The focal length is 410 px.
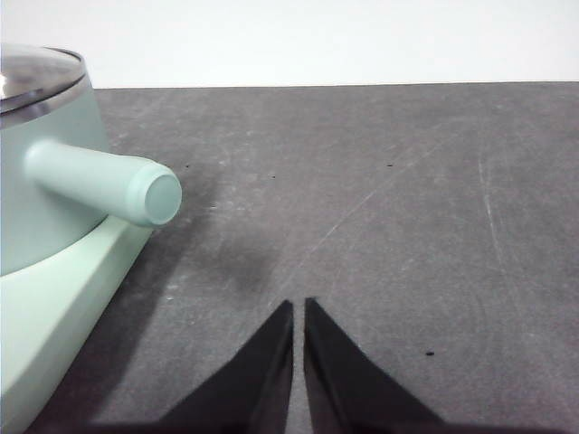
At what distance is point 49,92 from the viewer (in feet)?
0.724

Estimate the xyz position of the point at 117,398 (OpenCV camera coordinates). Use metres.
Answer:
(-0.098, 0.100, 0.225)

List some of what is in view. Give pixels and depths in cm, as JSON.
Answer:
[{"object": "pot", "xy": [41, 164], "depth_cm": 21.3}]

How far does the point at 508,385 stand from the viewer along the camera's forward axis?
224mm

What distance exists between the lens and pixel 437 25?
0.621 m

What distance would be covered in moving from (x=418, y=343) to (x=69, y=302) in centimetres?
19.8

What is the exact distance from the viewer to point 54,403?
0.732ft

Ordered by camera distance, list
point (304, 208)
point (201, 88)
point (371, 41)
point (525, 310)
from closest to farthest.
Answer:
1. point (525, 310)
2. point (304, 208)
3. point (371, 41)
4. point (201, 88)

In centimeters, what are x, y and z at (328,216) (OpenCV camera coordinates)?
(2.9, 0.1, 36.5)

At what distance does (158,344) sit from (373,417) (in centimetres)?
21.6

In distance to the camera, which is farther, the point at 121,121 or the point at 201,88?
the point at 201,88

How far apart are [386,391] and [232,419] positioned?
2.8 cm

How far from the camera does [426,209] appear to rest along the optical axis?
369 millimetres

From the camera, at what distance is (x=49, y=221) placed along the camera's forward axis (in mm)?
234

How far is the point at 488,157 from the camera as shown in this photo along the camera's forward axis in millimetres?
446

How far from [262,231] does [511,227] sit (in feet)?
0.683

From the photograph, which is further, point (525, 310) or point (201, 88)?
point (201, 88)

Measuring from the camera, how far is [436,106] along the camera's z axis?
0.583 m
